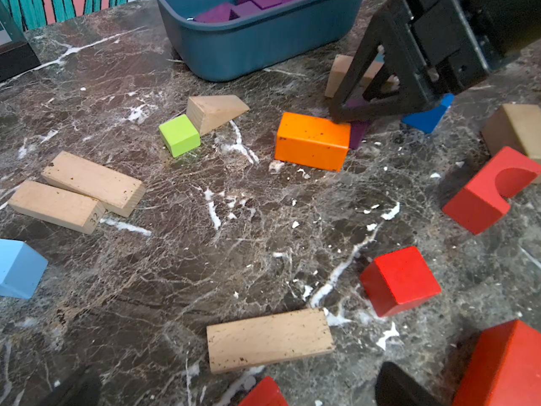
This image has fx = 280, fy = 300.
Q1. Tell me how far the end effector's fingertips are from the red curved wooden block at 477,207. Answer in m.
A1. The red curved wooden block at 477,207 lies roughly 0.212 meters from the fingertips.

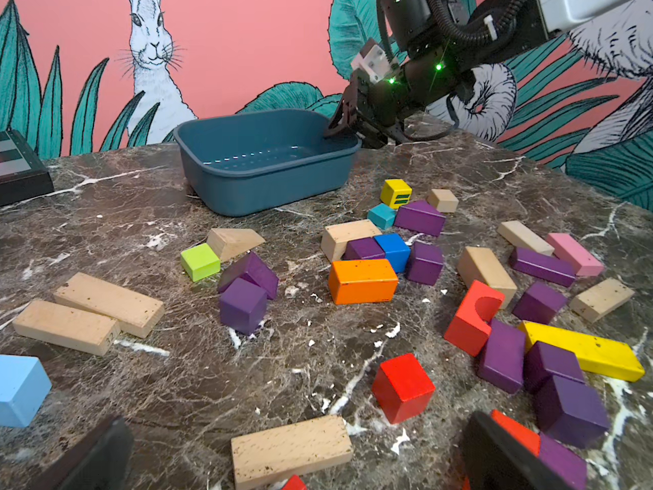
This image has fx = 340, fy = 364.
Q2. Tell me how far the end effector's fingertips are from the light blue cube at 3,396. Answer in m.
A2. The light blue cube at 3,396 lies roughly 0.208 meters from the fingertips.

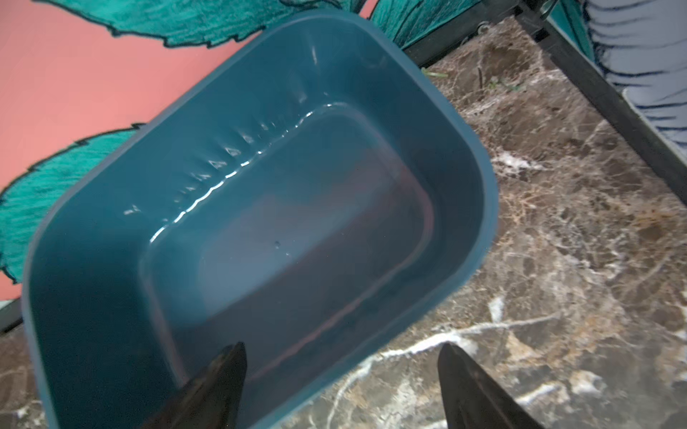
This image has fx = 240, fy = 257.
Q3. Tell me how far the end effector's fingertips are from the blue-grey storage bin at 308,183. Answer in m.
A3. The blue-grey storage bin at 308,183 lies roughly 0.128 meters from the fingertips.

